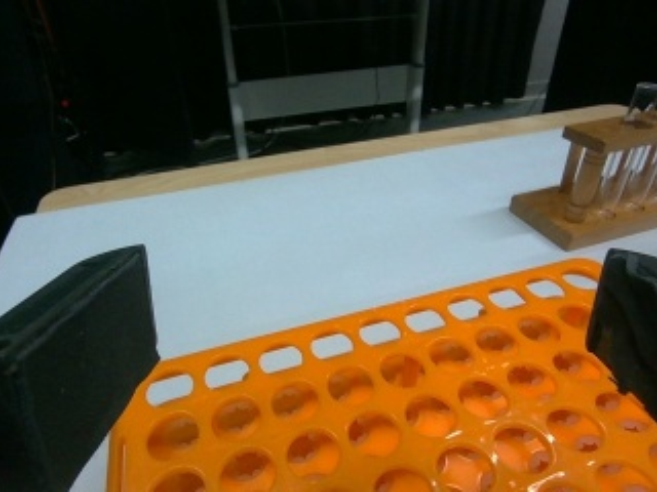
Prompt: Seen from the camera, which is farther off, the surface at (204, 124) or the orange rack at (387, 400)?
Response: surface at (204, 124)

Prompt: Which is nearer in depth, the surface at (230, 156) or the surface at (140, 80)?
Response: surface at (140, 80)

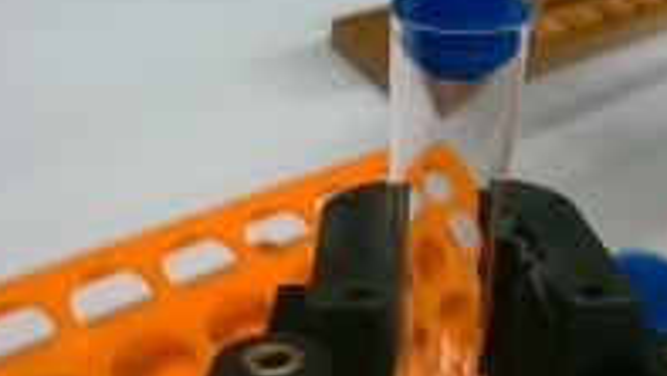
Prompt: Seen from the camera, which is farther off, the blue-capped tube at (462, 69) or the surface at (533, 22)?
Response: surface at (533, 22)

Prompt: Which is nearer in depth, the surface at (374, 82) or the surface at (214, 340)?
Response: surface at (214, 340)

